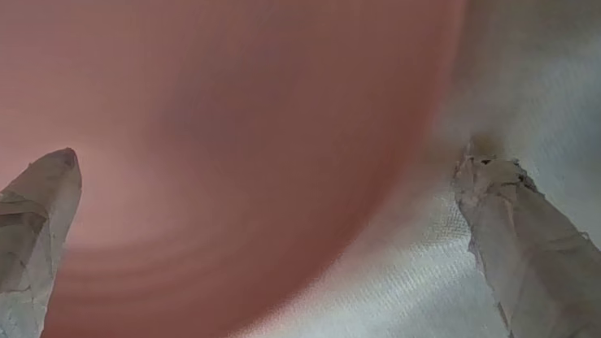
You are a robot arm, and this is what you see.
Q: Distance between point column 263, row 309 and point column 455, row 76 please
Measure in centimeters. A rough figure will do.
A: 7 cm.
Q: What distance is point column 303, row 112 from the camera at? Measure in centimeters. A rough figure will do.
A: 14 cm.
Q: In this photo, does point column 232, row 114 lie less than 30 cm from the point the shot was taken from?
A: Yes.
Q: Need depth of point column 263, row 309 from the camera. Measure in centimeters. A rough figure will do.
A: 13 cm.
Q: distance camera point column 254, row 220
Measure in centimeters. A rough figure will do.
A: 14 cm.
Q: What depth does the camera see point column 230, row 191 at? Measure in centimeters. A rough figure will do.
A: 15 cm.
Q: Could you estimate how far point column 387, row 101 is from the camera? Measure in centimeters. A rough figure will do.
A: 13 cm.
